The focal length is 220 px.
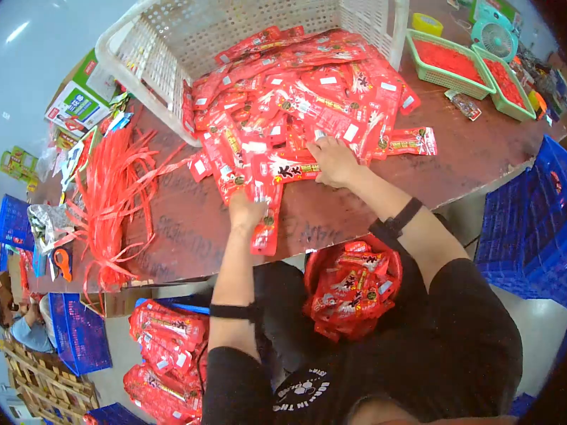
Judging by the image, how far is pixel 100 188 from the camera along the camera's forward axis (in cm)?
57.4

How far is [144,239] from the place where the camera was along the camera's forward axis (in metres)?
0.525

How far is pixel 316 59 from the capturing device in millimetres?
468

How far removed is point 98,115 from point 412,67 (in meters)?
1.515

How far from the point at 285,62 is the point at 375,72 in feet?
0.806

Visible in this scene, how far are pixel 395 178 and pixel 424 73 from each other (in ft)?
1.222

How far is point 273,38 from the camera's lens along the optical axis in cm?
53.2

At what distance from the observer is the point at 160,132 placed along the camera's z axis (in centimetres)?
63.0

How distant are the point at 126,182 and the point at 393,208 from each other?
30.15 inches

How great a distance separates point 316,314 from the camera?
42.9 cm

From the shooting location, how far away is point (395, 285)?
44.9 centimetres

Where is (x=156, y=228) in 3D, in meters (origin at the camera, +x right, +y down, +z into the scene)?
(-0.350, 0.046, 0.528)

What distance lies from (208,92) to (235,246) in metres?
0.455

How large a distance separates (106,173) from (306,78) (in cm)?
74.4

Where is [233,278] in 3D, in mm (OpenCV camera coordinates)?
(-77, 105, 326)

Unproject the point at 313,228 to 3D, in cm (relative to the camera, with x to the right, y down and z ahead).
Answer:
(6.2, 3.4, 45.3)

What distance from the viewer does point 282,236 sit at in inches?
18.25

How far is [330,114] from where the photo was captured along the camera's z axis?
463 millimetres
